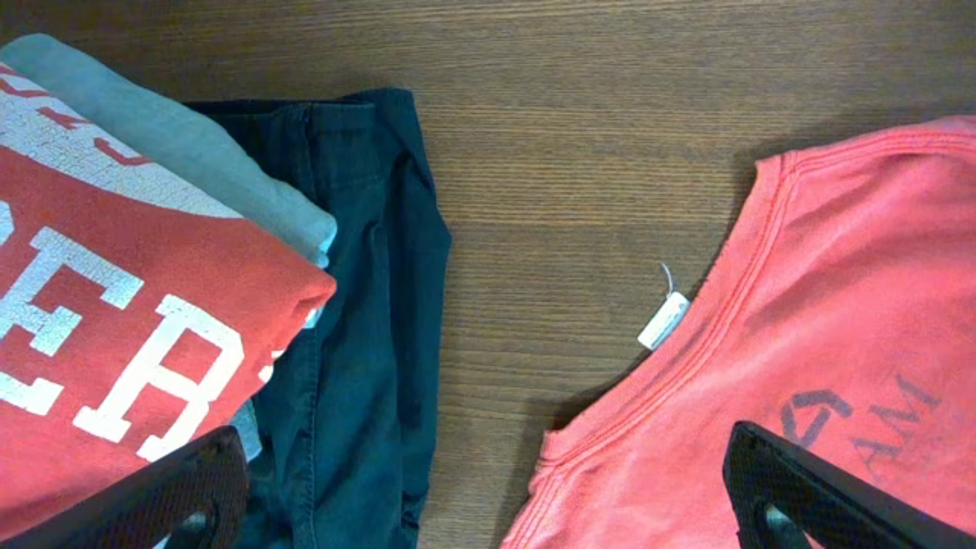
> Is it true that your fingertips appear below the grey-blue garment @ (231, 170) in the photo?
Yes.
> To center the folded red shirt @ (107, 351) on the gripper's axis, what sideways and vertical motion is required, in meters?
The gripper should go 0.126 meters left and 0.022 meters down.
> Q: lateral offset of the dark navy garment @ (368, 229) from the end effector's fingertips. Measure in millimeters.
Approximately 60 millimeters left.
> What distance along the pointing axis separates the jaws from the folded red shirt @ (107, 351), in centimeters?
6.4 centimeters or so.
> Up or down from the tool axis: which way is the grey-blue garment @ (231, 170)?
You'd move up.
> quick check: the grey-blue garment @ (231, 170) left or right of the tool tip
Pretty sure it's left.
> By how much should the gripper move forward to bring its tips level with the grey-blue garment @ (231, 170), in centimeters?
13.8 centimeters.
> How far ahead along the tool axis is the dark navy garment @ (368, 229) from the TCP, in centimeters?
About 16.1 centimeters.
